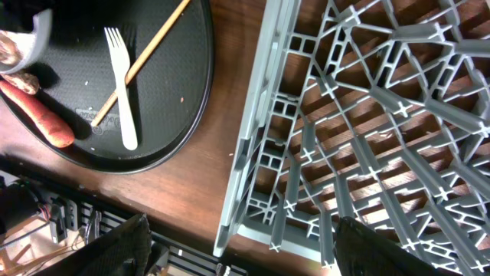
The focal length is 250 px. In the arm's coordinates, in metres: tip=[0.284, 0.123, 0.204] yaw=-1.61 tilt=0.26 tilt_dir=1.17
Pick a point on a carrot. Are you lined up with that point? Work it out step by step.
Carrot: at (55, 129)
Spot straight below the gripper: (286, 112)
Offset right in the picture ~ -0.325 m
Offset up in the picture ~ -0.045 m
Picture right, in the arm's axes = (cos(yaw), sin(yaw)) = (cos(-1.61), sin(-1.61)) = (-0.039, -0.999)
Picture up, in the arm's axes = (-sin(yaw), cos(yaw)) = (0.999, -0.039)
Move = offset right * picture right + offset up * picture up = -0.325 * (-0.039, -0.999) + (-0.045) * (0.999, -0.039) = (-0.032, 0.326) m
Goal = tip + move = (0.284, 0.123) + (-0.032, 0.326) = (0.252, 0.449) m
Length of the move = sqrt((-0.032)**2 + 0.326**2) = 0.328 m
Lined up (within 0.02 m)? 0.328 >= 0.02, so no
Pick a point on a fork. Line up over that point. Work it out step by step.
Fork: at (119, 56)
Spot straight below the gripper: (286, 112)
Offset right in the picture ~ -0.213 m
Offset up in the picture ~ 0.057 m
Picture right, in the arm's axes = (cos(yaw), sin(yaw)) = (cos(-1.61), sin(-1.61)) = (-0.039, -0.999)
Picture up, in the arm's axes = (-sin(yaw), cos(yaw)) = (0.999, -0.039)
Move = offset right * picture right + offset up * picture up = -0.213 * (-0.039, -0.999) + 0.057 * (0.999, -0.039) = (0.065, 0.211) m
Goal = tip + move = (0.284, 0.123) + (0.065, 0.211) = (0.349, 0.334) m
Length of the move = sqrt(0.065**2 + 0.211**2) = 0.221 m
Lined up before the move (within 0.02 m)? 0.221 >= 0.02, so no
